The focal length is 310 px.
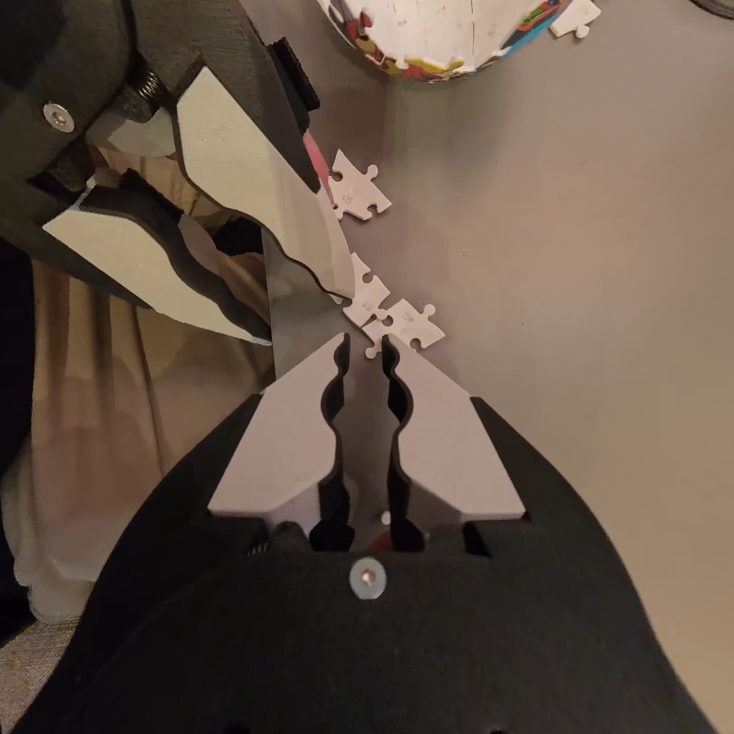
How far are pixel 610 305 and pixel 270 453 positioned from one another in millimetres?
172

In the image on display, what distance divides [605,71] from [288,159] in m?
0.189

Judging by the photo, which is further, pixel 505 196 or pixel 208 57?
pixel 505 196

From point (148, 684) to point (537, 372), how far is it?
164mm

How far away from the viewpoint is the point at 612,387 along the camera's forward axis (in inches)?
5.88

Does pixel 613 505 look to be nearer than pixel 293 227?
No

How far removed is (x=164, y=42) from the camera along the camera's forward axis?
7.3 centimetres

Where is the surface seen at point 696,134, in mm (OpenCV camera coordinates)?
(169, -119, 158)

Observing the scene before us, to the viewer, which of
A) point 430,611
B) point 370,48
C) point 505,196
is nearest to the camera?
point 430,611

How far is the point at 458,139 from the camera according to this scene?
16.4 centimetres

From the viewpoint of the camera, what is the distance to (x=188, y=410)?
19.7 cm

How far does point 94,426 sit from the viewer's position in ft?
0.570

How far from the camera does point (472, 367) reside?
0.505 ft

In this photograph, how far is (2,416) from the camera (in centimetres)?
15.6

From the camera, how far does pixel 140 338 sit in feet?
0.647

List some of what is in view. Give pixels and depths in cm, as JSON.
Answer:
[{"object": "grey table", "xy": [556, 278], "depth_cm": 15.5}, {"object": "half-built puzzle ball", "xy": [421, 39], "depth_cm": 15.5}]

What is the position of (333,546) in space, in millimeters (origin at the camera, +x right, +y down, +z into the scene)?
(-16, 87, 150)

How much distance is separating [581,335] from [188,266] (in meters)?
0.182
